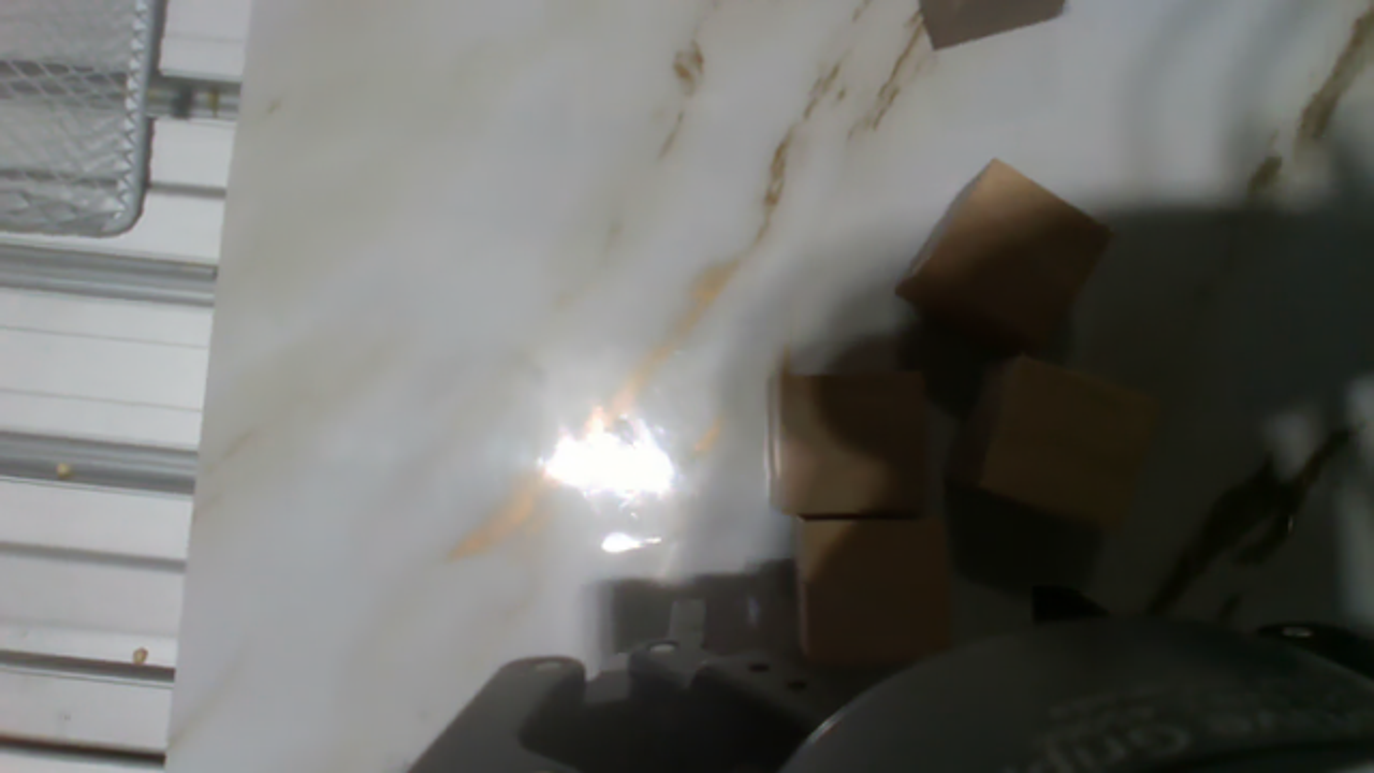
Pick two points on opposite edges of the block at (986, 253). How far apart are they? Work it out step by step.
Actual size ≈ 3.3 cm
Edges: (939, 224), (1070, 306)
Size in the image = √((1070 − 939)² + (306 − 224)²) = 155 px
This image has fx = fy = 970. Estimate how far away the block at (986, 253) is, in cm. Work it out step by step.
Depth = focal length × actual size / size in the image = 970 × 3.3 / 155 = 20.7 cm
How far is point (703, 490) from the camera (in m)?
0.23
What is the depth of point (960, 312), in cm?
21.4
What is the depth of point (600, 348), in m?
0.23
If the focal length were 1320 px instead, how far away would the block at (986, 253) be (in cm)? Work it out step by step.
Depth = focal length × actual size / size in the image = 1320 × 3.3 / 155 = 28.1 cm
